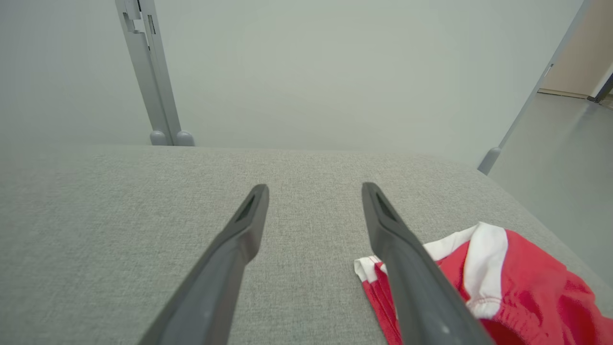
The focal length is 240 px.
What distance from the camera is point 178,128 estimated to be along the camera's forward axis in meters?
0.616

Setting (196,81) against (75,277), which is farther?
(196,81)

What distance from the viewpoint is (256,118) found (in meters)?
0.612

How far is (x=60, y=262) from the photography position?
16.9 cm

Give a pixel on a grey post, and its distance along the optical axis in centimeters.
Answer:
[143, 63], 51.8 centimeters

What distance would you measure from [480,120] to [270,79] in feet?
1.978

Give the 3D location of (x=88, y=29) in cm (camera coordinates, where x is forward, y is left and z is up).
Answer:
(46.9, 45.5, 29.8)

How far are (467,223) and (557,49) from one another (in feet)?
2.206

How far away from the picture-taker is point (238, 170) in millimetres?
294

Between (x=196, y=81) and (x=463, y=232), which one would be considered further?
(x=196, y=81)

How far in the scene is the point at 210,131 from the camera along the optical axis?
0.623 m

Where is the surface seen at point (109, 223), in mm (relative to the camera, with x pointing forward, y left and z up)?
(203, 174, -45)

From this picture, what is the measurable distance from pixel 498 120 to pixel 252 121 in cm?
70.5

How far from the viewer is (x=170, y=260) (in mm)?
182

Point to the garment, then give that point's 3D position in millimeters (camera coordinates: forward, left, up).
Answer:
[516,283], at (148, -137, -72)

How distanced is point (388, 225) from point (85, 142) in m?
0.816

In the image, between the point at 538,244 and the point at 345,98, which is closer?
the point at 538,244

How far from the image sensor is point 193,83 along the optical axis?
21.67 inches

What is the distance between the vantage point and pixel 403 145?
69.7 cm
